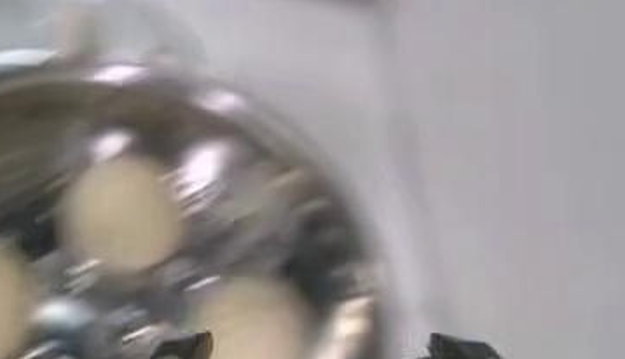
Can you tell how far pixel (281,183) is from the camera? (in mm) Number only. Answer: 383
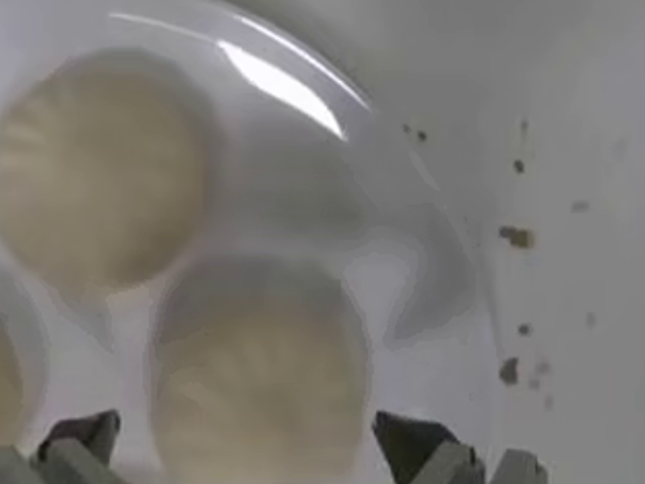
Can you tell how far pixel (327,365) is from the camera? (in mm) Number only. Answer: 260
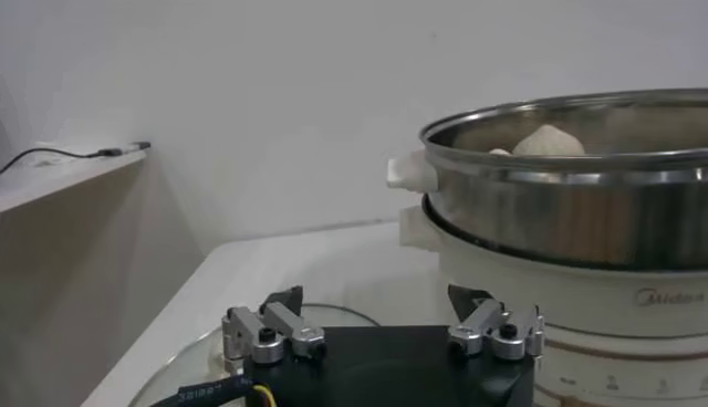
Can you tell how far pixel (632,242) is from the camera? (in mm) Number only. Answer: 215
